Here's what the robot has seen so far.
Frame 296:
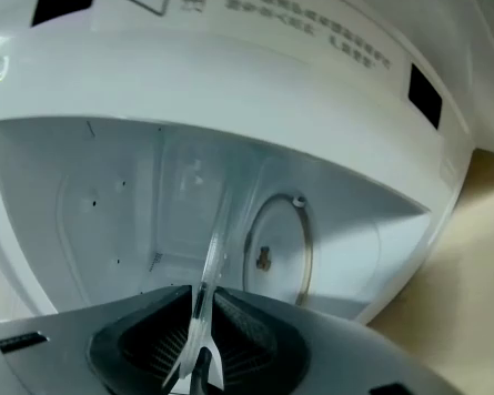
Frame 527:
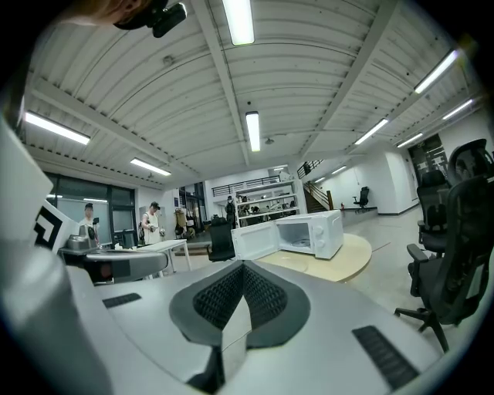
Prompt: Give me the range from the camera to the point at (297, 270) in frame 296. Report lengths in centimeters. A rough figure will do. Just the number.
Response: 16

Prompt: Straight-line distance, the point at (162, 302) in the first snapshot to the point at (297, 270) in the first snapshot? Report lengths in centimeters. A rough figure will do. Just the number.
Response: 13

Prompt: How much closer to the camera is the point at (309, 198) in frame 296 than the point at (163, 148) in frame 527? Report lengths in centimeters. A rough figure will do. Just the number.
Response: 212

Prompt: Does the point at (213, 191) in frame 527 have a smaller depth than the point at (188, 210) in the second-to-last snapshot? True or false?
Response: False

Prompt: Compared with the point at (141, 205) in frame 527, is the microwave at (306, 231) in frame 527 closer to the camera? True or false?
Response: True

